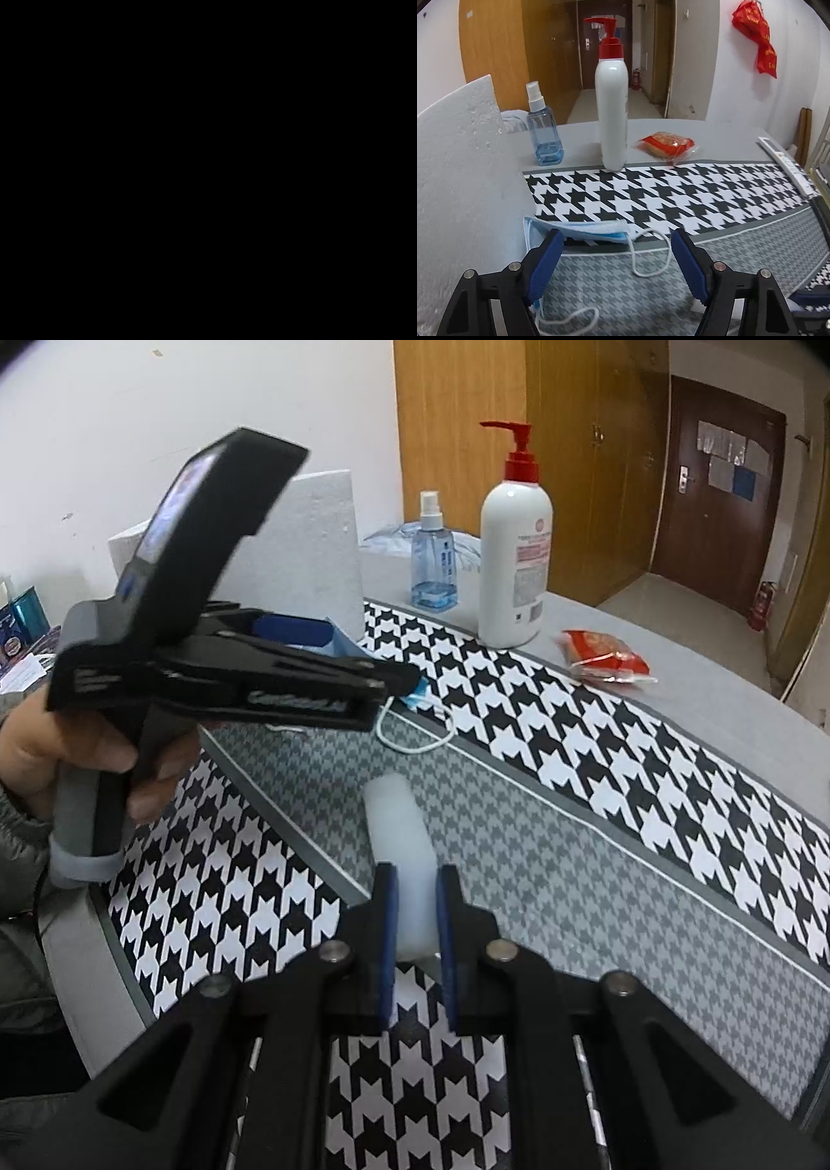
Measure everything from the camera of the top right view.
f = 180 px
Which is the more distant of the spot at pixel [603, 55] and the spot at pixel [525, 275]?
the spot at pixel [603, 55]
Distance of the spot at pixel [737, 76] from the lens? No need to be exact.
approximately 38in
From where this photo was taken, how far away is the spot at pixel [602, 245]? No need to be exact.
approximately 6in
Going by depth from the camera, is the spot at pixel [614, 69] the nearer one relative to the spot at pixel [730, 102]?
yes
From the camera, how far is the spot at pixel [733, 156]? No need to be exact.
approximately 11in
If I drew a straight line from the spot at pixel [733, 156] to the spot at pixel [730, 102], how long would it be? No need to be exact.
approximately 44in
